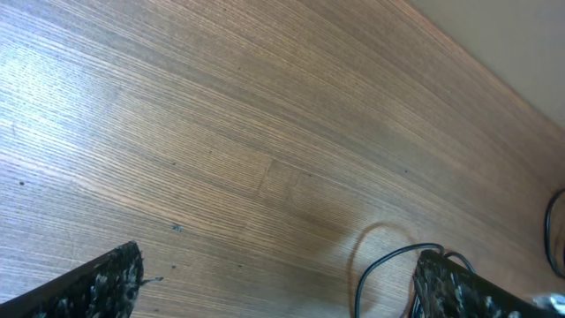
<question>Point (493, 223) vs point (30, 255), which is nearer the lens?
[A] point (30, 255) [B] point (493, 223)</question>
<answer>[A] point (30, 255)</answer>
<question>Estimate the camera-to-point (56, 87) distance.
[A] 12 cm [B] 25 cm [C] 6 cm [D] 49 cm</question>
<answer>[B] 25 cm</answer>
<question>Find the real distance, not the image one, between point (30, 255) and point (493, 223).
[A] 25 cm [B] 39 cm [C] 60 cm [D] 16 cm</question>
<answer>[C] 60 cm</answer>
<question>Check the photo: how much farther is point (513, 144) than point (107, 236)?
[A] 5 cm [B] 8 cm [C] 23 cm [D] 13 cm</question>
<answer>[C] 23 cm</answer>
